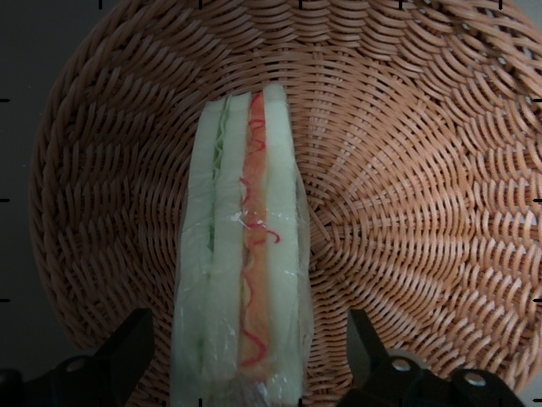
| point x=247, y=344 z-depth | 125 mm |
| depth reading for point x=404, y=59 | 190 mm |
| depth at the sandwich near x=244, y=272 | 137 mm |
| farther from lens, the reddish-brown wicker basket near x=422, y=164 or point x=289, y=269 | the reddish-brown wicker basket near x=422, y=164 |
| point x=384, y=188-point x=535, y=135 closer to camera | point x=535, y=135 |
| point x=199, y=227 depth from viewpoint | 151 mm |
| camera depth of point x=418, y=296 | 229 mm |
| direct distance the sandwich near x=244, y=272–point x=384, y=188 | 115 mm |
